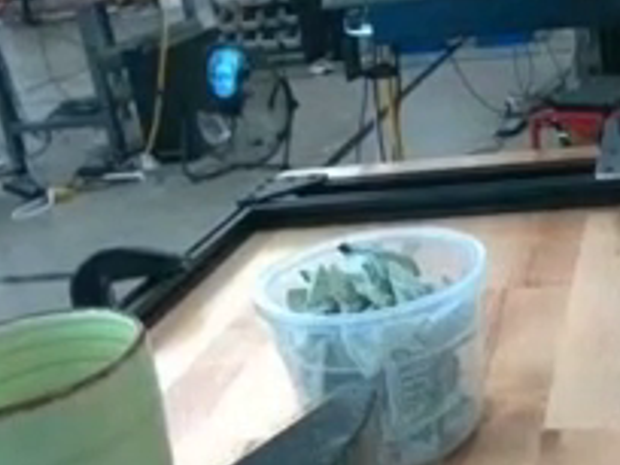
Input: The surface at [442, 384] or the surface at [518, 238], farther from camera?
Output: the surface at [518, 238]
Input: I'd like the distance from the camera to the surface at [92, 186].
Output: about 137.2 in
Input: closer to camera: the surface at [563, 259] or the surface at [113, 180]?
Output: the surface at [563, 259]
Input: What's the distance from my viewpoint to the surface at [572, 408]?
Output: about 14.5 in
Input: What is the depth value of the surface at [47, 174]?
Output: about 145.0 in
